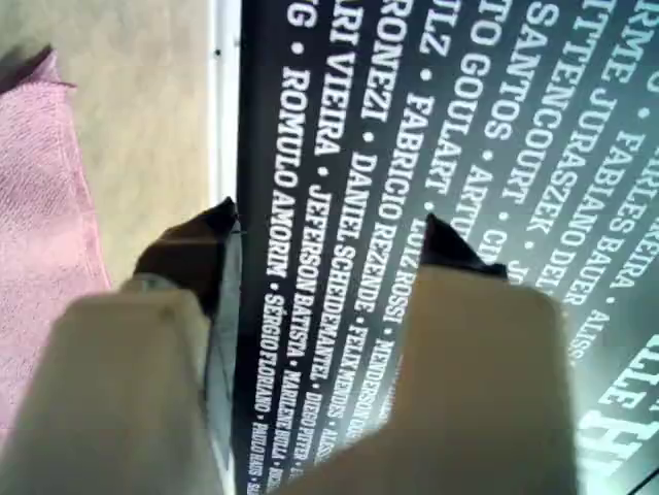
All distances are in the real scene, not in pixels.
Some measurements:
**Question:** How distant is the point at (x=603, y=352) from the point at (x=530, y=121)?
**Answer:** 40.1 centimeters

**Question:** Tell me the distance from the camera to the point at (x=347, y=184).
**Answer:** 65.2 centimeters

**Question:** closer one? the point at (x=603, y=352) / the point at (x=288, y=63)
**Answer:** the point at (x=288, y=63)

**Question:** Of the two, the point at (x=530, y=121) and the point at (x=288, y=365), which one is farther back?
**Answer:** the point at (x=288, y=365)

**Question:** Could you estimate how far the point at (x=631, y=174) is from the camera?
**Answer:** 59.1 centimeters

